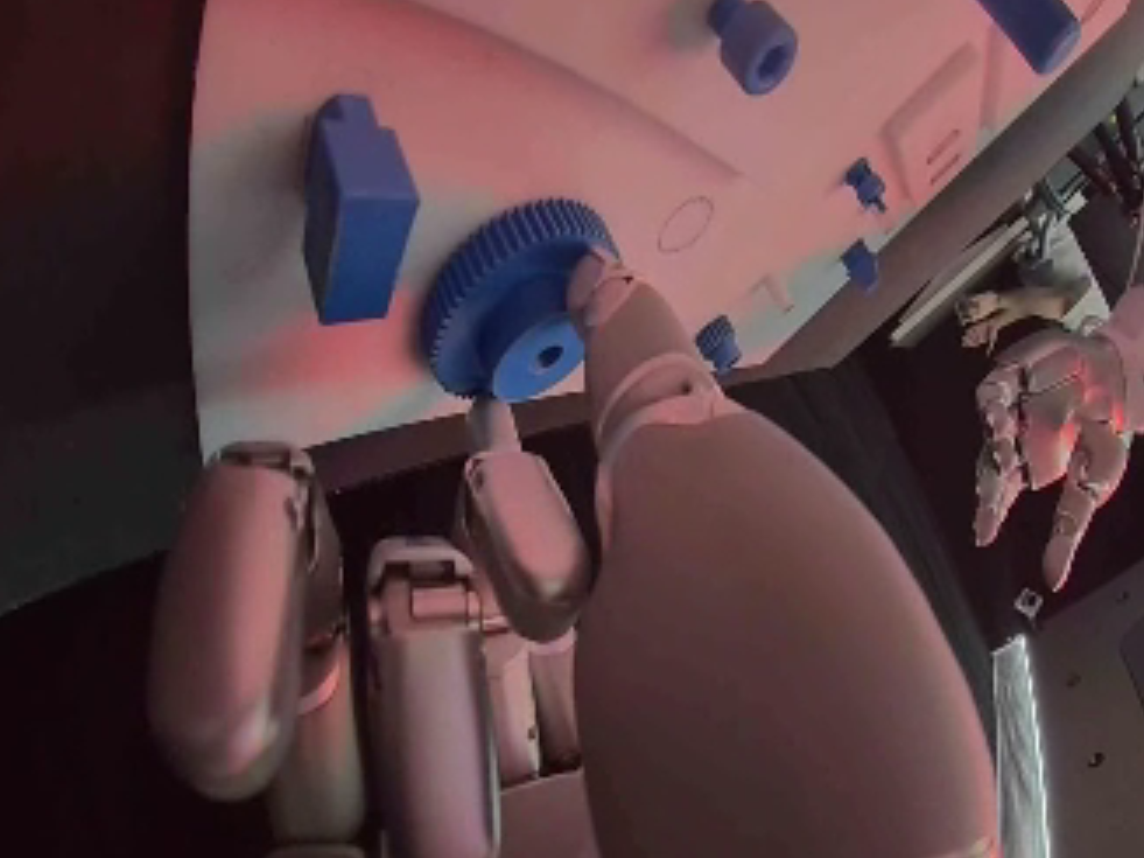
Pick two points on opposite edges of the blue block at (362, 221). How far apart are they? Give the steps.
Actual size ≈ 3.0 cm
Edges: (362, 99), (362, 320)
Size in pixels = 320 - 99 = 221 px
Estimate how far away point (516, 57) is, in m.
0.072
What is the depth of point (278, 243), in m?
0.073
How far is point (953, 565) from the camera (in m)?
2.143
